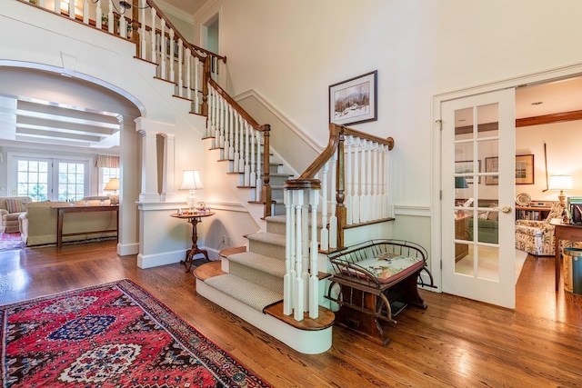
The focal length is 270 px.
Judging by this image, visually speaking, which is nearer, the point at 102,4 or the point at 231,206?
the point at 231,206

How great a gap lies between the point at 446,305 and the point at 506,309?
1.56 feet

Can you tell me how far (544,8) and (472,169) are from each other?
4.46ft

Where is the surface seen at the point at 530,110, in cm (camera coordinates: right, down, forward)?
(467, -163, 528)

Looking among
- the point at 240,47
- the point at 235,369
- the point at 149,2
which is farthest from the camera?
the point at 240,47

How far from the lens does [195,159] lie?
4188 mm

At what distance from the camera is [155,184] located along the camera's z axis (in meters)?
3.81

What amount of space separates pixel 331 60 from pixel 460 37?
4.78 ft

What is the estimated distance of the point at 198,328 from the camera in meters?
2.08

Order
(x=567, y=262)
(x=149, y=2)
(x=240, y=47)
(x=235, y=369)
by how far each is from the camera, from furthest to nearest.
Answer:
(x=240, y=47) → (x=149, y=2) → (x=567, y=262) → (x=235, y=369)

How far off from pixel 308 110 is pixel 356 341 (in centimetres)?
291

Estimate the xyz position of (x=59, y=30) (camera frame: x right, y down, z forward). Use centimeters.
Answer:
(-266, -188, 312)

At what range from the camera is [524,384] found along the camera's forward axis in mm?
1449

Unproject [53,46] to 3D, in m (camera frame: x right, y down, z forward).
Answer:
(-2.69, -1.67, 3.06)

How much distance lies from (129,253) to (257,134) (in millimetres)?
2937

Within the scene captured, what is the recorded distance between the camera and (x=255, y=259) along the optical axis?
264 centimetres

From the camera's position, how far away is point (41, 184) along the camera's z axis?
338 inches

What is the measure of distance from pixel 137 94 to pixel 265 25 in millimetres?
2255

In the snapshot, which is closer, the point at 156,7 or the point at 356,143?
the point at 356,143

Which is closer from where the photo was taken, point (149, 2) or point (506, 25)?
point (506, 25)

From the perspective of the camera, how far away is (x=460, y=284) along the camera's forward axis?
2.62 metres

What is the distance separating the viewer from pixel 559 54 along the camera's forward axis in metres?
2.14

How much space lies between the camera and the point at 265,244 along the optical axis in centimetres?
278
